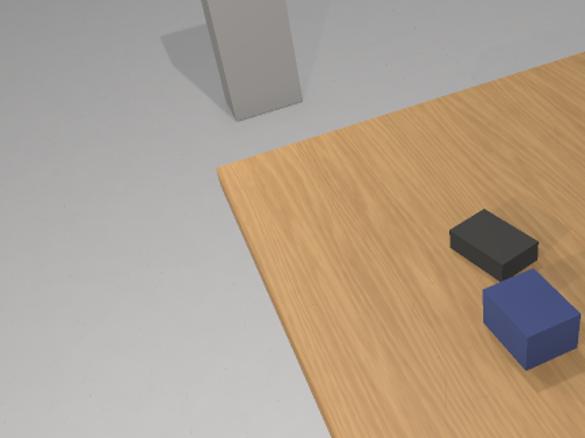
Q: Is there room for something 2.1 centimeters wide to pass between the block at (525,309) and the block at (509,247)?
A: Yes.
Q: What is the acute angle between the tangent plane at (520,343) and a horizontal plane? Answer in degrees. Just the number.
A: 90
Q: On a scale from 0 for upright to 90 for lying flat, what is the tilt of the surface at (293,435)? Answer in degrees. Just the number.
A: 90
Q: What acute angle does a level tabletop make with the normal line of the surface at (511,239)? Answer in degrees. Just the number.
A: 90
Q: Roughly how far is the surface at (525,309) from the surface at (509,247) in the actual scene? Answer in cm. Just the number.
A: 9.4
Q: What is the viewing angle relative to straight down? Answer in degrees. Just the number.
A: 52
